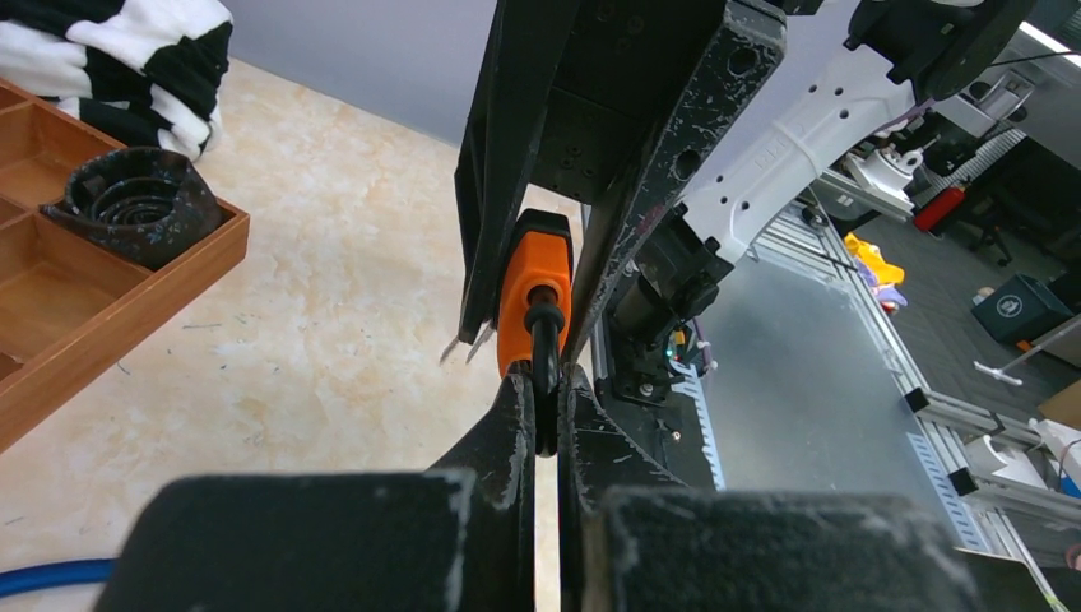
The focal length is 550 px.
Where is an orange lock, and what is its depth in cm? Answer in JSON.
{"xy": [538, 267], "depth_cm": 15.6}
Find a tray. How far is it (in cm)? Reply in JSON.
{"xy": [84, 302], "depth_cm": 37.0}
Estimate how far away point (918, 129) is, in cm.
127.6
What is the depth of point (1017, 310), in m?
3.49
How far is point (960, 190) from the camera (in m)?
4.36
